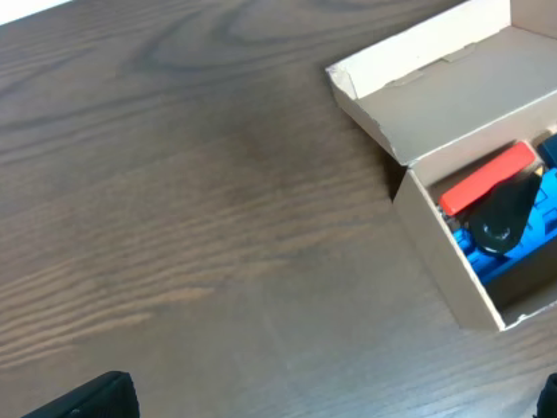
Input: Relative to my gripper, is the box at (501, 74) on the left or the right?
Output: right
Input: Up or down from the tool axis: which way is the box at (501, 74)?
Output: up
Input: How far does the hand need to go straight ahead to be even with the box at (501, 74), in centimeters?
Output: 32.7
